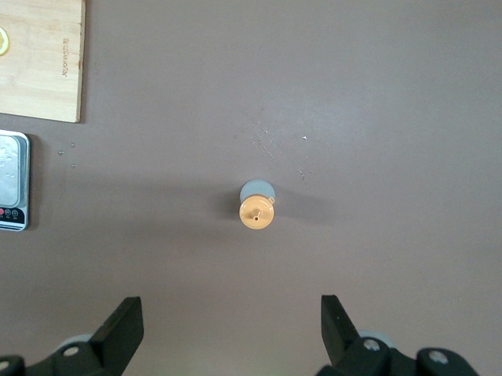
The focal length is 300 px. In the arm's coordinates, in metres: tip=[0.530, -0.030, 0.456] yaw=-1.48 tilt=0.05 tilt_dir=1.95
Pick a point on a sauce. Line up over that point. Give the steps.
Sauce: pixel (259, 207)
Where the gripper would land: (253, 202)
Offset right in the picture ≈ 0.007 m
Offset up in the picture ≈ -0.007 m
Picture right, in the arm's axes = (cos(yaw), sin(yaw)) = (cos(-1.48), sin(-1.48)) = (0.091, -0.996)
Picture up, in the arm's axes = (-sin(yaw), cos(yaw)) = (0.996, 0.091)
Move = offset right · picture right + offset up · picture up = 0.007 · (0.091, -0.996) + (-0.007) · (0.996, 0.091) = (-0.006, -0.008) m
Target = tip + move = (0.530, -0.030) + (-0.006, -0.008) = (0.524, -0.038) m
Distance to move = √((-0.006)² + (-0.008)²) = 0.010 m
Already lined up (within 0.02 m)? 0.010 < 0.02, so yes
